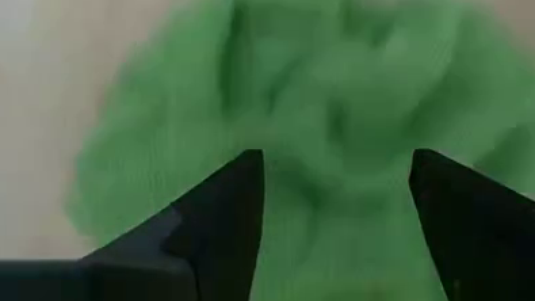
Q1. how far ahead of the gripper tips is the cloth at (340, 90) along its axis
1) 69 millimeters
2) 101 millimeters
A1. 1) 69 millimeters

